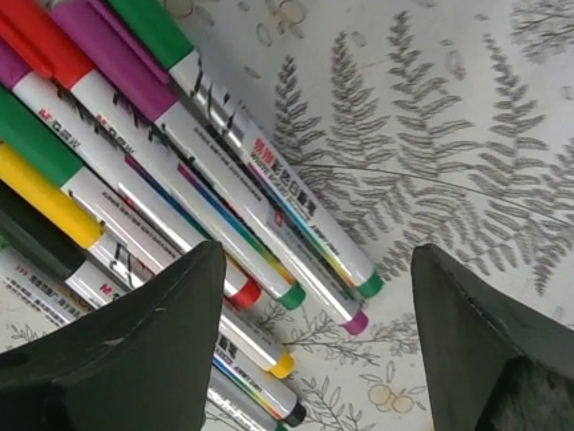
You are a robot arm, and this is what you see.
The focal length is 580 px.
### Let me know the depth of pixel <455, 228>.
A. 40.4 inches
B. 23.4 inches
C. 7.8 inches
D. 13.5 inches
C. 7.8 inches

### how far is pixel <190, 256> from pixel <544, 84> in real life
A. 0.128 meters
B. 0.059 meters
A. 0.128 meters

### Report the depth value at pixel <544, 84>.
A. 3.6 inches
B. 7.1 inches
B. 7.1 inches

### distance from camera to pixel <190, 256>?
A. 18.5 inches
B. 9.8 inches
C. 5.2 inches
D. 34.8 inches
C. 5.2 inches

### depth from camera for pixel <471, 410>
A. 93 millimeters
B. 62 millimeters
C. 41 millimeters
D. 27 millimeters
A. 93 millimeters

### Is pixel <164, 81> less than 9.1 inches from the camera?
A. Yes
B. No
A. Yes

